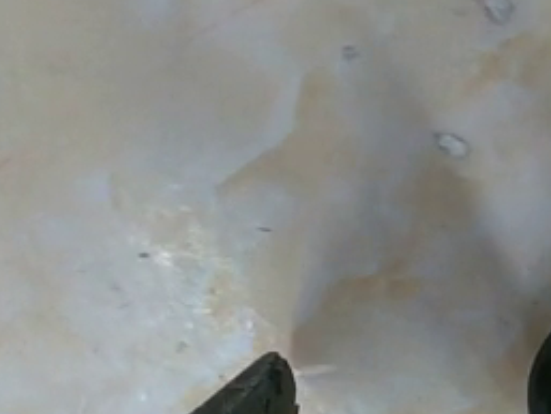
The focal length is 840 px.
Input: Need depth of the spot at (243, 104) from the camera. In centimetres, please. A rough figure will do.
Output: 15
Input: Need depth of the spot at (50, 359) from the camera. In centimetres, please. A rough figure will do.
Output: 17
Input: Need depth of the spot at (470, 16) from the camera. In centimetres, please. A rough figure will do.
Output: 14
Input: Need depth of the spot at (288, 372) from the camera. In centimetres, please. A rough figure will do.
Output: 14
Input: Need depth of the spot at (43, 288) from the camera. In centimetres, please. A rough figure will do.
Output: 16
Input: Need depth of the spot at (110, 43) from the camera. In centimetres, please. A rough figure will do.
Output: 15
